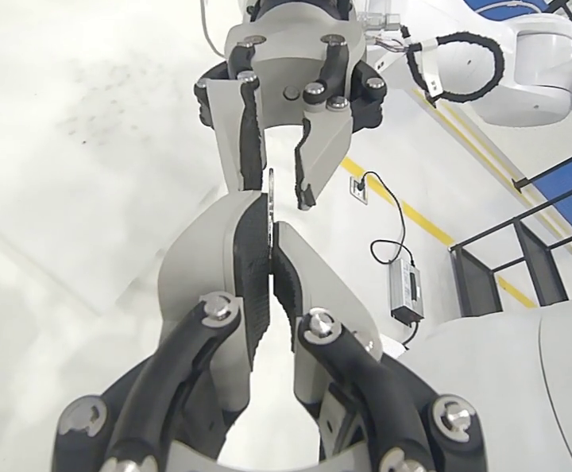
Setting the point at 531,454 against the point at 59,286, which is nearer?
the point at 59,286

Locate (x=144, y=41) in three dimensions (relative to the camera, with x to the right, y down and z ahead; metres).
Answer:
(-0.143, -0.197, 0.373)

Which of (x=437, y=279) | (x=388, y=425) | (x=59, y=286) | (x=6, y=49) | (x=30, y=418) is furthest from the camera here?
(x=437, y=279)

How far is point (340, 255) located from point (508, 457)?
4.180 ft

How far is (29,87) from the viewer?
27.1cm

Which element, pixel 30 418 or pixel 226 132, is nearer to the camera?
pixel 226 132

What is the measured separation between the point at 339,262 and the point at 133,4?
131.1cm

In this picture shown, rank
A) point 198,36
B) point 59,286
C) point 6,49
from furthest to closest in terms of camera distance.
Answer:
point 198,36, point 6,49, point 59,286

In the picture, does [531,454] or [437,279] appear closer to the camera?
[531,454]

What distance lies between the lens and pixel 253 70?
0.178 meters

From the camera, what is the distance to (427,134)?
3.042m

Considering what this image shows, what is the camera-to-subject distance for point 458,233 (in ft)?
8.539

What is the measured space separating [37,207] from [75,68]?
137 mm

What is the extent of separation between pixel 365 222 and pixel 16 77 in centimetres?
168.8

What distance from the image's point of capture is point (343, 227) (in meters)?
1.706

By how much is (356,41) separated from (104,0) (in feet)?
1.004

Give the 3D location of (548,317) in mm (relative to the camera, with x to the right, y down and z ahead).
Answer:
(263, 82, 378)

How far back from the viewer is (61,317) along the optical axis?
23.0cm

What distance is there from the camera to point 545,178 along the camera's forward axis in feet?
13.519

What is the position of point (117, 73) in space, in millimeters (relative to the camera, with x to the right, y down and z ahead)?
(-152, -147, 332)

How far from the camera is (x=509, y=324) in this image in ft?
1.312

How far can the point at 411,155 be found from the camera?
261.8cm

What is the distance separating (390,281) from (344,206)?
1.331ft
